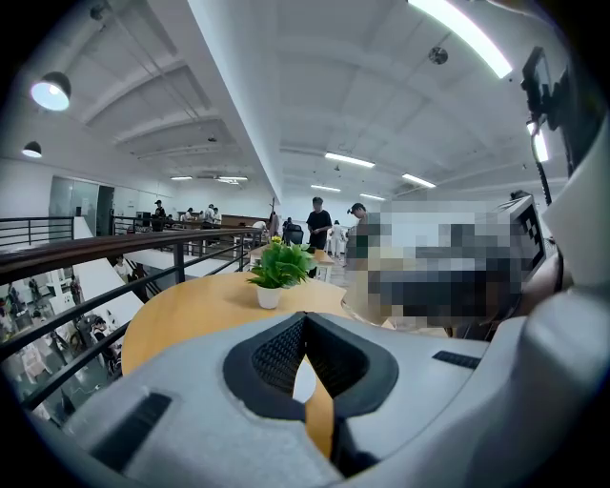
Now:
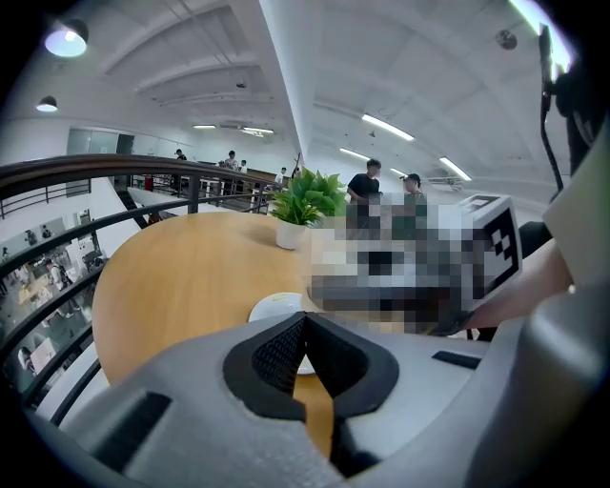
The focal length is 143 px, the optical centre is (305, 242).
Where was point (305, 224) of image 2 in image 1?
[280, 286]
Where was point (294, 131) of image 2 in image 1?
[266, 178]
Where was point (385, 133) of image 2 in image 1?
[348, 166]
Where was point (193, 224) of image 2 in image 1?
[184, 295]
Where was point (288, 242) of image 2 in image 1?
[268, 303]
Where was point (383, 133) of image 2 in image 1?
[347, 166]
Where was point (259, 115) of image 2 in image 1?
[233, 164]
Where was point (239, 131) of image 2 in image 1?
[215, 180]
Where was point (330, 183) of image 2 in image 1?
[294, 250]
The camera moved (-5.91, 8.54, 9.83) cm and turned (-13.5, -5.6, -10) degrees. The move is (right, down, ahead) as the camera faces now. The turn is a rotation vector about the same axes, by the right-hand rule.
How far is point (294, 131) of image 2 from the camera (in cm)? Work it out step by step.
Same point in image 1: (266, 178)
Lens distortion: too large to triangulate
Depth ≈ 246.6 cm
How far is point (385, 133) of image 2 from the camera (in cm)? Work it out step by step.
Same point in image 1: (348, 166)
Lens distortion: too large to triangulate
Depth ≈ 329.1 cm
